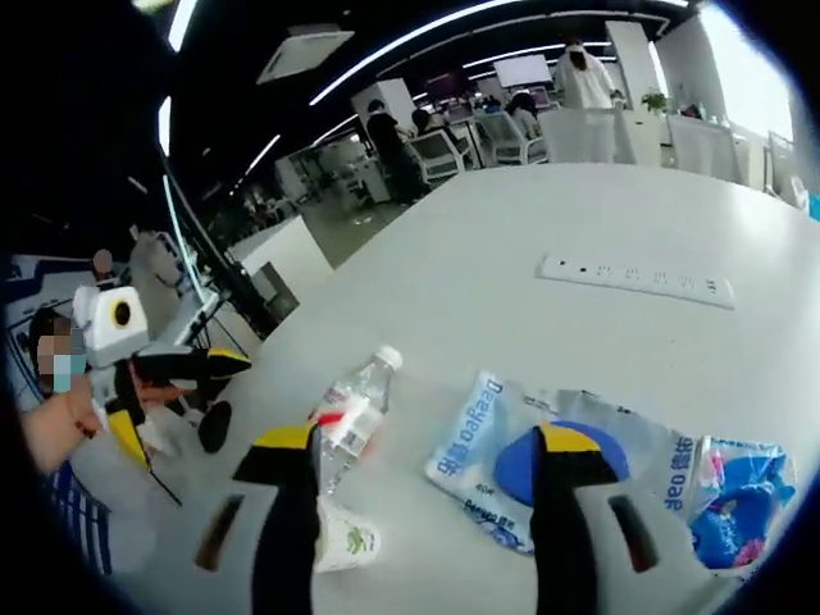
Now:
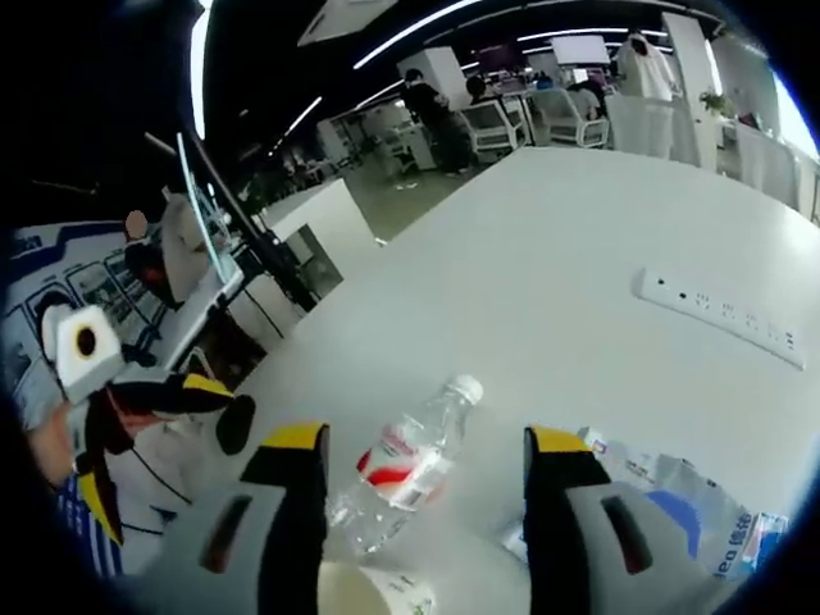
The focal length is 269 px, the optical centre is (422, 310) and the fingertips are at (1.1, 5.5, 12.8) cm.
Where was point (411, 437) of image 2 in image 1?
[346, 391]
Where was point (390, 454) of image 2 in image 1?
[330, 402]
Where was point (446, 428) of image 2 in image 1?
[372, 384]
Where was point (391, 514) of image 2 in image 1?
[336, 459]
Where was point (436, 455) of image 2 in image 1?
[365, 402]
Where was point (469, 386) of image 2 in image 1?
[390, 354]
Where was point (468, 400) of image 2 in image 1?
[390, 365]
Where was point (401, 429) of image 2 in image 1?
[339, 388]
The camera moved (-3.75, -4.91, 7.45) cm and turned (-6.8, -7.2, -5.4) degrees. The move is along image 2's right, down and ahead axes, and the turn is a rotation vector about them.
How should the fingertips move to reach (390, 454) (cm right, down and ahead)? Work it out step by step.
In image 1: (330, 402)
Lens distortion: large, but it mostly cancels out here
Without the rotation = (330, 402) rotated by (6.8, 7.2, 5.4) degrees = (362, 358)
Shift in y = 358 - 454 = -96 px
Pixels from centre = 358 - 310 = 48 px
Depth = (focal length * move down - pixels from centre * move ahead) / shift = (269 * (-4.91) - 48 * 7.45) / (-96) = (-1320.79 - 357.6) / (-96) = -1678.39 / (-96) = 17.5 cm
Right of the camera ~ -2.3 cm
Down from the camera ~ 10.5 cm
Offset = (right, down, depth) - fingertips = (-2.3, 10.5, 17.5) - (1.1, 5.5, 12.8) = (-3.4, 5.0, 4.7) cm
Between the fingers? no
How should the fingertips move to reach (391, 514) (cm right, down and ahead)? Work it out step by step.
In image 1: (336, 459)
Lens distortion: too large to triangulate
Depth by eye ~ 14.7 cm
Right of the camera ~ -2.2 cm
Down from the camera ~ 14.2 cm
Offset = (right, down, depth) - fingertips = (-2.2, 14.2, 14.7) - (1.1, 5.5, 12.8) = (-3.3, 8.7, 1.9) cm
Between the fingers? no
